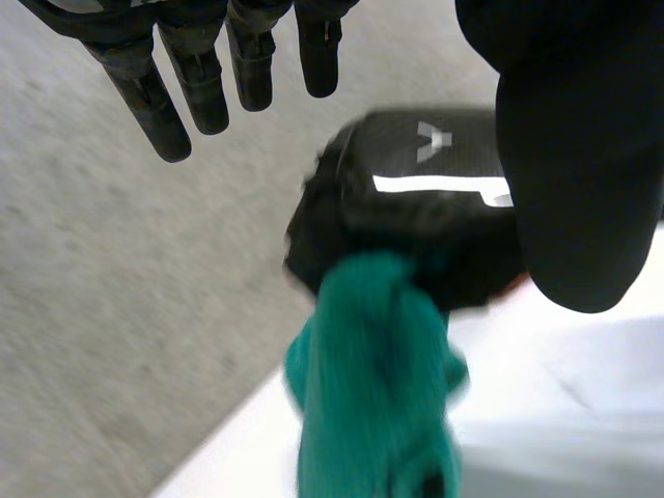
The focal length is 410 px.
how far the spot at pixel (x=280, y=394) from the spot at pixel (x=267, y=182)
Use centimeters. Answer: 41.5
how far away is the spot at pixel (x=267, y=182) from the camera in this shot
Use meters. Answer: 0.828
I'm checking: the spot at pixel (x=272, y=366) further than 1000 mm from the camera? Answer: No
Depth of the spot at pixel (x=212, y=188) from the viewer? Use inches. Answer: 29.0
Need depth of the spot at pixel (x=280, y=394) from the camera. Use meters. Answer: 0.647
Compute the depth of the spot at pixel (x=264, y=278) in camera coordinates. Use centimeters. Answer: 77.4
